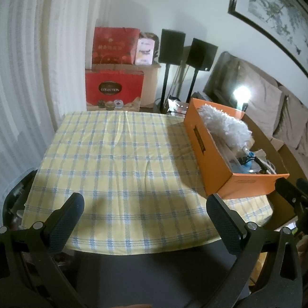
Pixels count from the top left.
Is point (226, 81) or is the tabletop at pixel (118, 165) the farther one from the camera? point (226, 81)
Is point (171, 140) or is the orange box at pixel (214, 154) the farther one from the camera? point (171, 140)
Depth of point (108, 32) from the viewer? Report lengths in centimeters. 50.3 cm
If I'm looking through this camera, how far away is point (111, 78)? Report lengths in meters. 0.613 m
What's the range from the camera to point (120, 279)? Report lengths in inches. 6.7 in
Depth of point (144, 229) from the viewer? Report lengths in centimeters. 22.6 cm
